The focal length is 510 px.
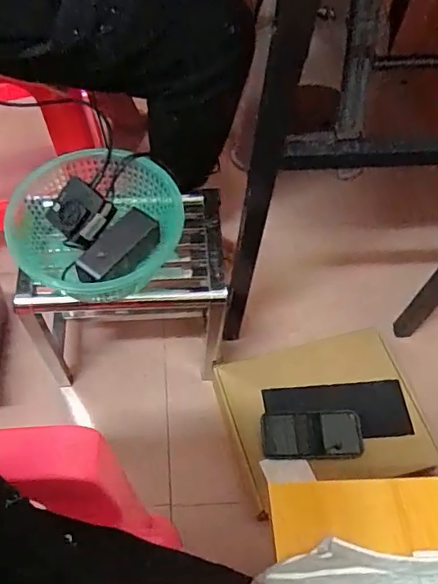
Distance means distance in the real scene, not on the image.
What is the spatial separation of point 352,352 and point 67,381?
542 millimetres

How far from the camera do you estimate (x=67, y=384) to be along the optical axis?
980 millimetres

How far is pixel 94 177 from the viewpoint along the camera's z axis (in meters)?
0.778

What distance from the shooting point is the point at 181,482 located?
923mm

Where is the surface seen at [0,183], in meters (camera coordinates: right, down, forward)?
(-0.640, -0.315, 1.468)

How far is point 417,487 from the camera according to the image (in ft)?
1.426

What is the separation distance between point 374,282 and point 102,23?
2.465ft

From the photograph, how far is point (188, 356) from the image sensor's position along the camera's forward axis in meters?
1.039

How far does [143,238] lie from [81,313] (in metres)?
0.287

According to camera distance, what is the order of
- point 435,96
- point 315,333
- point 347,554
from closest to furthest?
point 347,554, point 435,96, point 315,333

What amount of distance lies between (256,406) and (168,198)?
397 mm

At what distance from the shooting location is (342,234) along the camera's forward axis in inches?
47.71

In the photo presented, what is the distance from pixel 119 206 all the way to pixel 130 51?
8.70 inches

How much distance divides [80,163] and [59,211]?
81mm

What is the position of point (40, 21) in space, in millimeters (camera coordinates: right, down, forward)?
(-236, -353, 679)

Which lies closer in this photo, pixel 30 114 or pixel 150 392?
pixel 150 392

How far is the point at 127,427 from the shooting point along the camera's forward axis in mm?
984

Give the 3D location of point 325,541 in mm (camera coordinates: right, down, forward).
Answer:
(83, 197, 402)

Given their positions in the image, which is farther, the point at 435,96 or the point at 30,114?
the point at 30,114

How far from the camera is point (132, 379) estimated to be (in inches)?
40.35

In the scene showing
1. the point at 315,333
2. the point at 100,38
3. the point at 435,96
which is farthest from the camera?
the point at 315,333

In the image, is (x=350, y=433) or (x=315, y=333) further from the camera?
(x=315, y=333)

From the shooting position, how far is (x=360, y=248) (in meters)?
1.211
